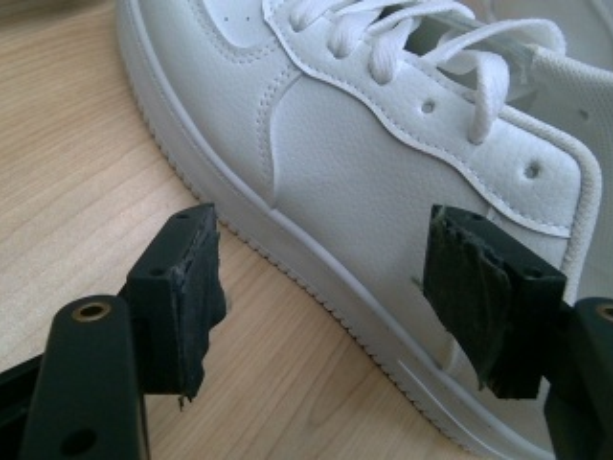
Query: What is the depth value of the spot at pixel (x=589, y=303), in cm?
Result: Somewhere near 7.1 cm.
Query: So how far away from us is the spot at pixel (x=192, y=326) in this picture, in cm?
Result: 7.9 cm, roughly.
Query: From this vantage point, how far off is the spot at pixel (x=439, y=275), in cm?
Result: Approximately 9.5 cm.
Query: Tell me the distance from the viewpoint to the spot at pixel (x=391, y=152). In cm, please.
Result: It's about 12.4 cm away.
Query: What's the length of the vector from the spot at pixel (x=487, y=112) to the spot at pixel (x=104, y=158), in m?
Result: That's roughly 0.136 m.
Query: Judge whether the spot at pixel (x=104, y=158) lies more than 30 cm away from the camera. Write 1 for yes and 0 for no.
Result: 0
